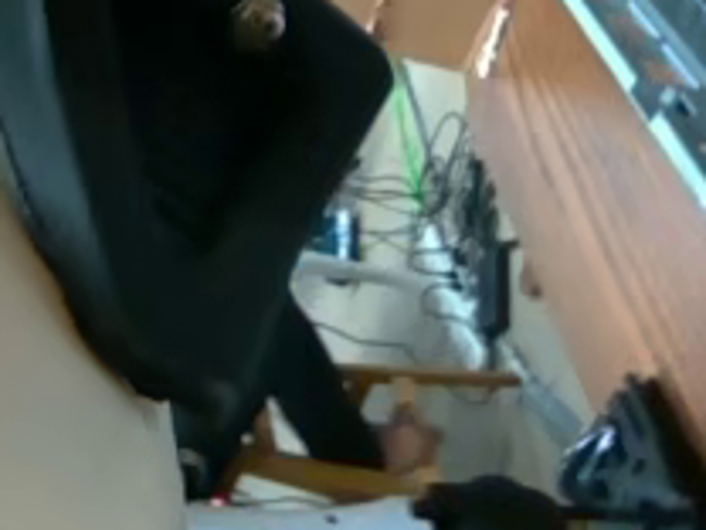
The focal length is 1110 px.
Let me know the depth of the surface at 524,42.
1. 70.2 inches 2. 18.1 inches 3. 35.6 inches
3.
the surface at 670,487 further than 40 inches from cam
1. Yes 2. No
2.
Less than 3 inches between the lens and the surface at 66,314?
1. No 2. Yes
1.
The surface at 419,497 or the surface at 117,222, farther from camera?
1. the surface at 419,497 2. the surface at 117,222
1.
